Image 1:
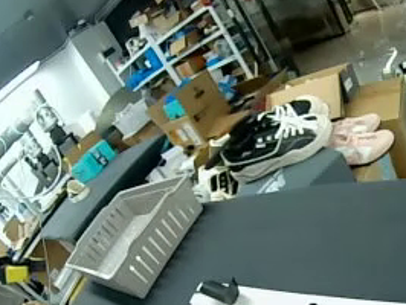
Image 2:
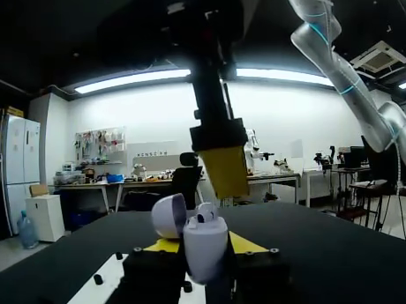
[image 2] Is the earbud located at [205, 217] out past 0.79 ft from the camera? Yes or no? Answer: No.
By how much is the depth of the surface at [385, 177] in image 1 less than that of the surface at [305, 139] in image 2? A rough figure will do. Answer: 7 ft.
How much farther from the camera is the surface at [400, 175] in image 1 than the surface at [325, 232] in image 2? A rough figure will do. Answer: 2 ft.
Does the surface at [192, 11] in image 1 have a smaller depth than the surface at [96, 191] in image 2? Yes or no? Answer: No.
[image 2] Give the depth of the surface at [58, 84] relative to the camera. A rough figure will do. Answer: 9 ft.
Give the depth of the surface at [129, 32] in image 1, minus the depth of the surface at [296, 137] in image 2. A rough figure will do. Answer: 6 ft.
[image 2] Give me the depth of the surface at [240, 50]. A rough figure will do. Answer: 10 ft.
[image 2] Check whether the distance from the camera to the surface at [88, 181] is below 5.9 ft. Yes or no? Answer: No.
